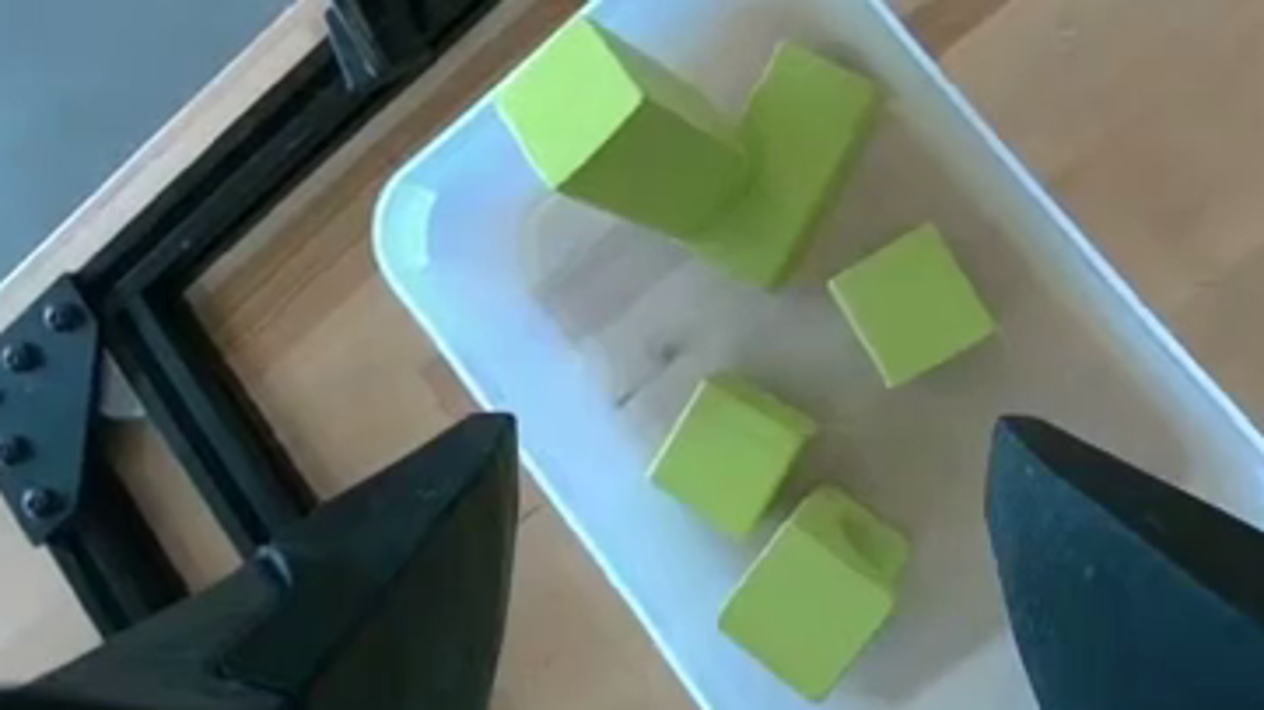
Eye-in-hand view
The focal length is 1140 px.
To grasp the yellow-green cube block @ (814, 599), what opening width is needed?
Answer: ~29 mm
